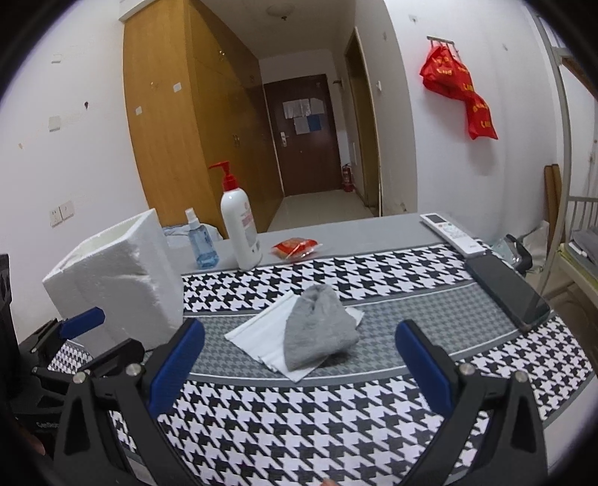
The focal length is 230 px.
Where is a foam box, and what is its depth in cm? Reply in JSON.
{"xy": [121, 272], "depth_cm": 21.0}
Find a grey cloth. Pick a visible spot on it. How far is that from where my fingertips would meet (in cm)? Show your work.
Where the fingertips would meet: pixel (301, 317), depth ≈ 12.9 cm
Grey cloth: pixel (320, 328), depth ≈ 23.1 cm
Forward = object depth - fingertip depth = 23.1 - 12.9 = 10.2 cm
Right of the fingertips ≈ 2.1 cm
Down from the fingertips ≈ 4.1 cm
Total distance = √(forward² + right² + down²) = √(10.2² + 2.1² + 4.1²) = 11.2 cm
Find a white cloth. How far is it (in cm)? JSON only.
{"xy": [260, 336], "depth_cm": 26.9}
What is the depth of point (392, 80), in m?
1.067
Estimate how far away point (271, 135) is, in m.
3.397
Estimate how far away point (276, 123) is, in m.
3.332
